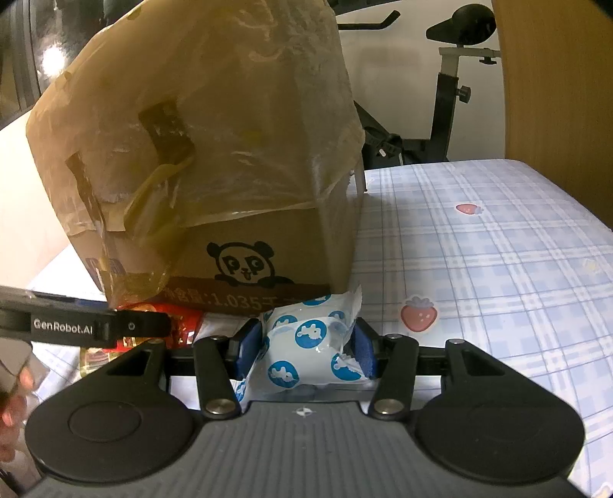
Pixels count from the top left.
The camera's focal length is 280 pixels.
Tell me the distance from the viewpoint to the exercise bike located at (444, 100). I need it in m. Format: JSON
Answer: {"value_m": 0.742}
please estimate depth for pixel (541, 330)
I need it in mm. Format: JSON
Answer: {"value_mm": 135}
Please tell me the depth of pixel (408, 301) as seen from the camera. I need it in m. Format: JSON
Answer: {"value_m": 0.195}
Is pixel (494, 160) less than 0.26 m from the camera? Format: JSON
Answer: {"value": false}
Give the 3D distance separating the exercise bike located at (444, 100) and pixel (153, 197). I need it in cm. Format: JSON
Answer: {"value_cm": 93.0}
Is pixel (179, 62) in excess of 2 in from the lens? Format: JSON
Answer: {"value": true}
